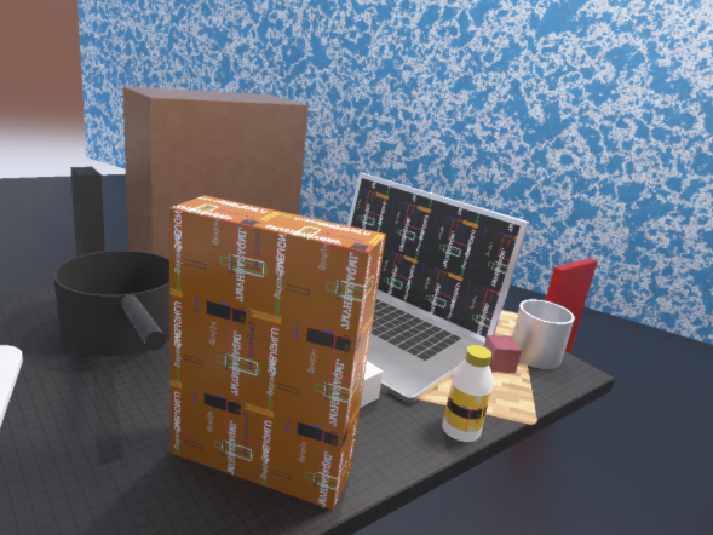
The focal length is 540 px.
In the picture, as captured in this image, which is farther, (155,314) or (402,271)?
(402,271)

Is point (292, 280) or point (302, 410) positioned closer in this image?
point (292, 280)

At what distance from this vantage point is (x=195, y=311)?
53.1cm

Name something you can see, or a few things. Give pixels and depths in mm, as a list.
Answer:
- pot (105, 315): 737 mm
- laptop (432, 280): 963 mm
- block (502, 354): 837 mm
- bottle (469, 396): 664 mm

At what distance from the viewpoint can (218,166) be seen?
282.0 centimetres

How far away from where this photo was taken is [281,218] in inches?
20.13

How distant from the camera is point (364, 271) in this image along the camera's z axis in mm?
462

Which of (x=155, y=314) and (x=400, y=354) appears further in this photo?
(x=400, y=354)

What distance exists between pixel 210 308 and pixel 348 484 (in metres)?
0.248

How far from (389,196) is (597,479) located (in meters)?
1.509

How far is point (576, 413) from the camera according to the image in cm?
231.0

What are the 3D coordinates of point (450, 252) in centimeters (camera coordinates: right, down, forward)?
(16.2, -2.6, 93.8)

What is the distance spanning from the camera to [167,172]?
2667mm

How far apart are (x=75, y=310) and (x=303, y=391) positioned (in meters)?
0.399

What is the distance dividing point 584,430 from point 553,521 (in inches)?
22.39

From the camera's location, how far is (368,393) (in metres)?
0.724

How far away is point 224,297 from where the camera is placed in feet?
1.689

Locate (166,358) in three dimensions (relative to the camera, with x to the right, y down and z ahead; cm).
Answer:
(-27.0, 13.0, 77.5)
